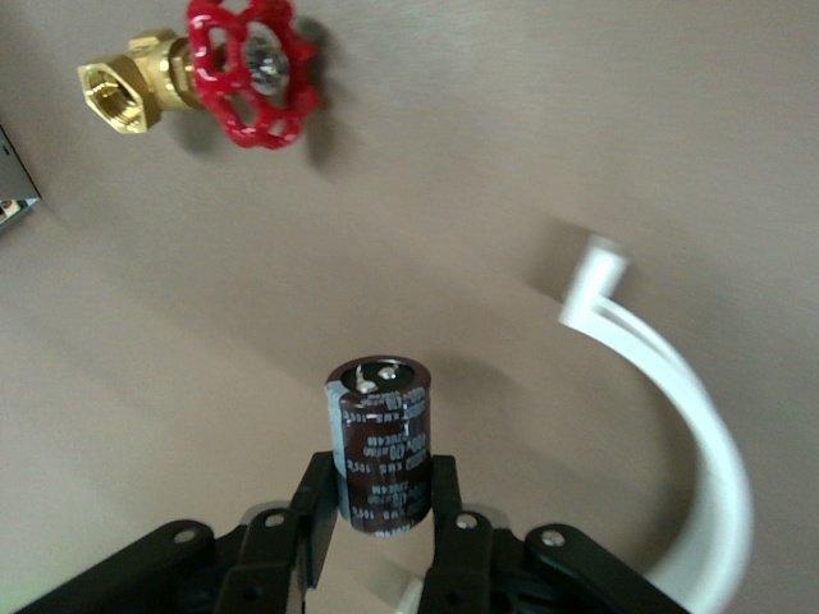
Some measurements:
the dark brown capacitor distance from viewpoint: 131mm.
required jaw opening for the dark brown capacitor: 28mm.
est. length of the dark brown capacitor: 51mm.
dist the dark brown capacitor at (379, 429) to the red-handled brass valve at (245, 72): 105mm.
